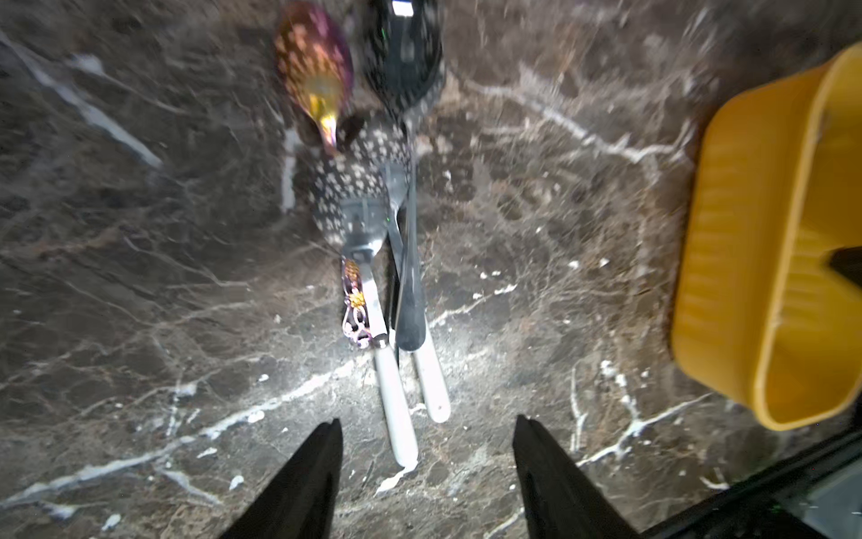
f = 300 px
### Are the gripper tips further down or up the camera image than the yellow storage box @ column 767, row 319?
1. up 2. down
2. down

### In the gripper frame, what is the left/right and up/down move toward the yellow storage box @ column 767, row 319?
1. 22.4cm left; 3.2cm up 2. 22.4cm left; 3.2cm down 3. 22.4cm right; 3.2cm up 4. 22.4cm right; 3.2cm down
4. 22.4cm right; 3.2cm down

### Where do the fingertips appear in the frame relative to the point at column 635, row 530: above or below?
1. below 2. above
2. above

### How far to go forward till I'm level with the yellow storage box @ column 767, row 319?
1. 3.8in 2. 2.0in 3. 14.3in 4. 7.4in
1. 3.8in

